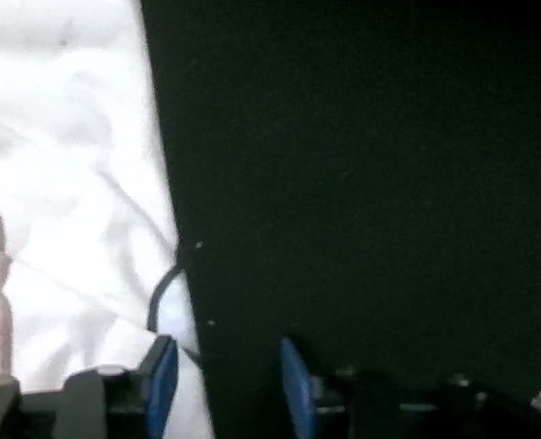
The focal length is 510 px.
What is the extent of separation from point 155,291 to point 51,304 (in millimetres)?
39

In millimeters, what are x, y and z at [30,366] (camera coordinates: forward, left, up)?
(146, 76, -47)

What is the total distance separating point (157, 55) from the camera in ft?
0.670

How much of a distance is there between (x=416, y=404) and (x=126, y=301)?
0.368 feet

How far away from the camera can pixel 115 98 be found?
18.8 centimetres

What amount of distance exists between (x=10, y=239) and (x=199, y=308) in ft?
0.240

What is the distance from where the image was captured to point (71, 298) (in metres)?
0.160

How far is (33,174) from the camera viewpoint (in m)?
0.163

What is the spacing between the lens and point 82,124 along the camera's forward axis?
179 millimetres

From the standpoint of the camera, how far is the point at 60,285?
0.159 m

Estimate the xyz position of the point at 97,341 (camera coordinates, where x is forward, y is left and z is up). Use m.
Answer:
(0.161, 0.058, -0.041)

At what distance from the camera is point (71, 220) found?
0.547 feet

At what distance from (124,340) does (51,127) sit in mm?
81

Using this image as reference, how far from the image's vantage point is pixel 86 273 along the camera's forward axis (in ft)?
0.543

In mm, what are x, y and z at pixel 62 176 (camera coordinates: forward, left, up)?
(169, 73, 16)

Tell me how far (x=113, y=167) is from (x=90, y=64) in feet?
0.149

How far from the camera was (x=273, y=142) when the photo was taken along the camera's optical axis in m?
0.187

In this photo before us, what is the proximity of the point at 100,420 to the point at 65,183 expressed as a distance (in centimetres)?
10.9
